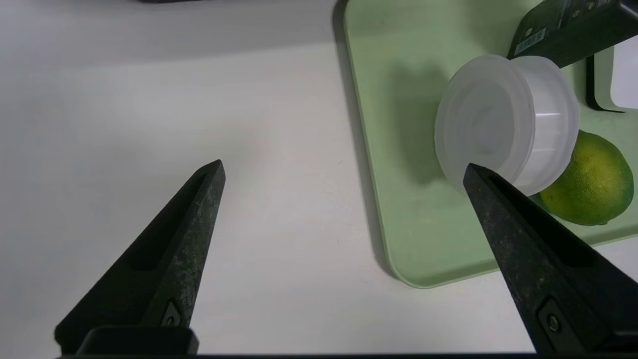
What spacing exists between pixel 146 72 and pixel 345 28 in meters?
0.169

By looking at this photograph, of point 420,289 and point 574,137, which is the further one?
point 420,289

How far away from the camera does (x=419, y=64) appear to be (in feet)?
0.976

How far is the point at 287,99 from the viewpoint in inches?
10.82

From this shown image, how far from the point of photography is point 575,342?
0.071 m

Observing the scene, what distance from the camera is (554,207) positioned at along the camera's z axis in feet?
0.921

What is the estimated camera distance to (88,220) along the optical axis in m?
0.240

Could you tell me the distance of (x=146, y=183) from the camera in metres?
0.249

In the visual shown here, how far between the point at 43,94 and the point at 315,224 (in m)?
0.232

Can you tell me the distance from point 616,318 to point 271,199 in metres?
0.224

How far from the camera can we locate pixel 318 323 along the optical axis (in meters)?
0.263

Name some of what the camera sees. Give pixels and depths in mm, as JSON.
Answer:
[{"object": "round container", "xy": [503, 119], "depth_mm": 216}, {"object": "fruit", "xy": [592, 183], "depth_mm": 254}]

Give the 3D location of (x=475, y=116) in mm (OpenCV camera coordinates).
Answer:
(118, -48, 243)

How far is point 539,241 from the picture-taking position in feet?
0.275

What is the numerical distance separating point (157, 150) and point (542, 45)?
12.97 inches

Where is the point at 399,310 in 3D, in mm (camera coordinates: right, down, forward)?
(69, 112, 275)

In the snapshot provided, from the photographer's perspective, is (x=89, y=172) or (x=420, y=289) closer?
(x=89, y=172)

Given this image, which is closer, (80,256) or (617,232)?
(80,256)
